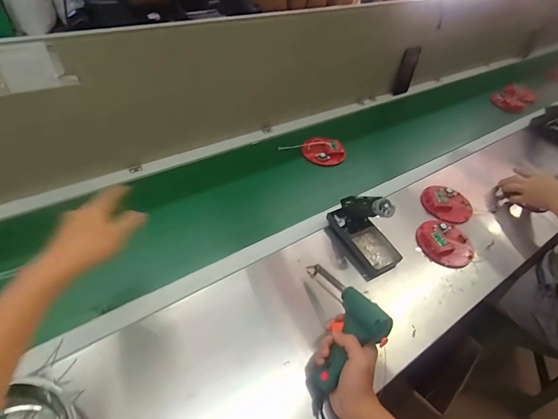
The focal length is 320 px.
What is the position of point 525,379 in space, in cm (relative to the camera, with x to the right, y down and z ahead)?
(78.5, 54.1, 102.9)

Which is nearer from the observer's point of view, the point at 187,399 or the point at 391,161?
the point at 187,399

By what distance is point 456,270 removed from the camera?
2.196ft

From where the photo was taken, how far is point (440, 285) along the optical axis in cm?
64.1

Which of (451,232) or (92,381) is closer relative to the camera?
(92,381)

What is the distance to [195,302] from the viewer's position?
69.3 centimetres

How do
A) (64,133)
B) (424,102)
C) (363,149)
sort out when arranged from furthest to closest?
(363,149) → (424,102) → (64,133)

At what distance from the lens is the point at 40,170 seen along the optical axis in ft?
3.018

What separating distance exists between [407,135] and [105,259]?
1.046m

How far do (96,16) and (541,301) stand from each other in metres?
2.598

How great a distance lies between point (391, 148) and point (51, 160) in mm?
1100

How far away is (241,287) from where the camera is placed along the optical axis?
0.696 meters

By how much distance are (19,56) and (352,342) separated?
2.266ft

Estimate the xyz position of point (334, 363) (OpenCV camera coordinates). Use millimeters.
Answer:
(81, 225, 474)

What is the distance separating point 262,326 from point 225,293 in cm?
10.3

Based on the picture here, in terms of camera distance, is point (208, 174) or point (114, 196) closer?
point (114, 196)

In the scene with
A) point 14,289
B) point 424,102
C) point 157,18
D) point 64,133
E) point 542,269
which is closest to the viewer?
point 14,289

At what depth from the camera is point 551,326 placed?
79.8 centimetres

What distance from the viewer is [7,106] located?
83.4 cm

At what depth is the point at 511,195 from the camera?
0.849 m

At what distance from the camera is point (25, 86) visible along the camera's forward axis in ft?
1.815

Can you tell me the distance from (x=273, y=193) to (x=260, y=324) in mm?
406

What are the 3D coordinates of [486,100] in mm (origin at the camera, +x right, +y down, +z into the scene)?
(661, -347, 1034)
